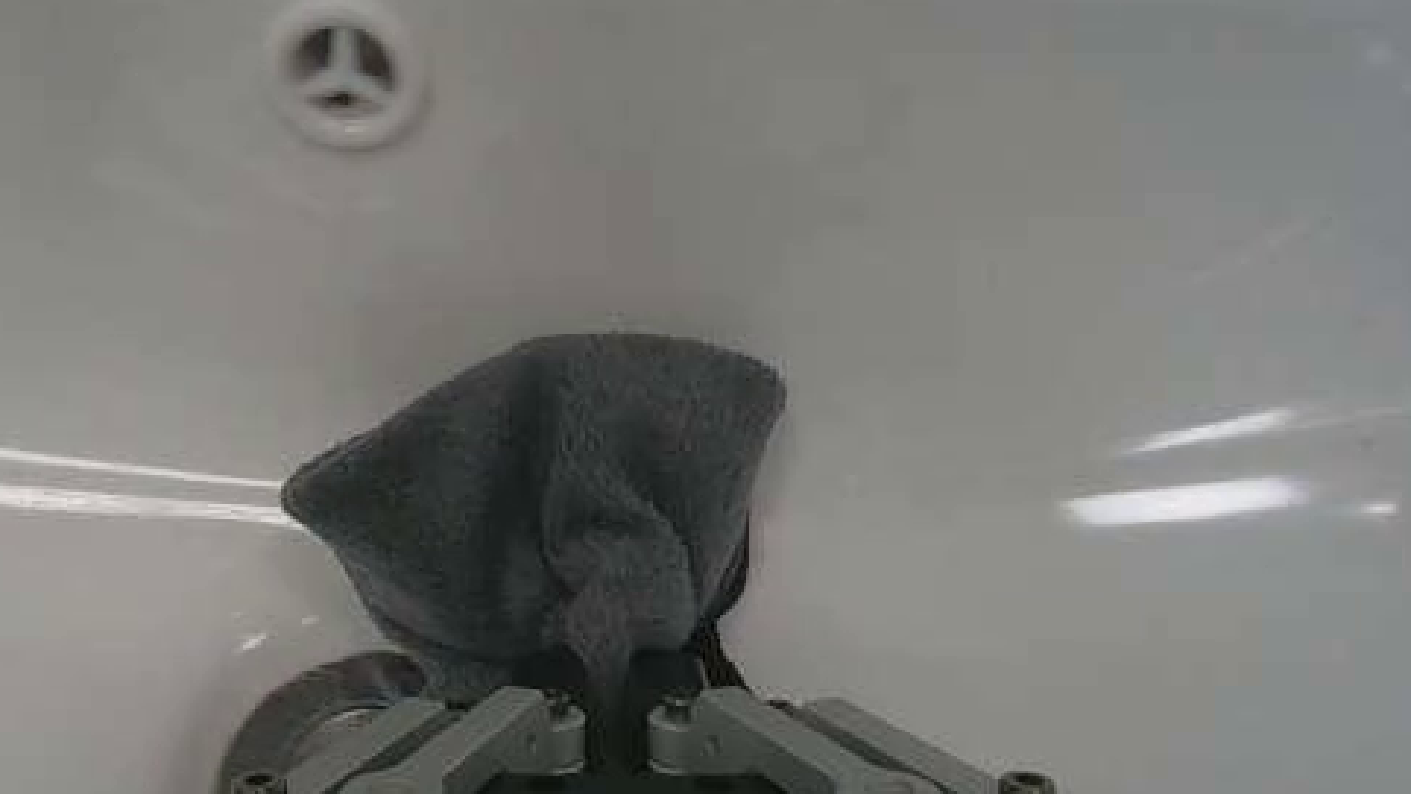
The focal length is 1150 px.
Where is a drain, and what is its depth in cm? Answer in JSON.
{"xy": [346, 68], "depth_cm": 21.0}
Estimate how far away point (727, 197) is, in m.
0.22
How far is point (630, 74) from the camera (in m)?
0.21
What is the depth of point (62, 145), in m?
0.22
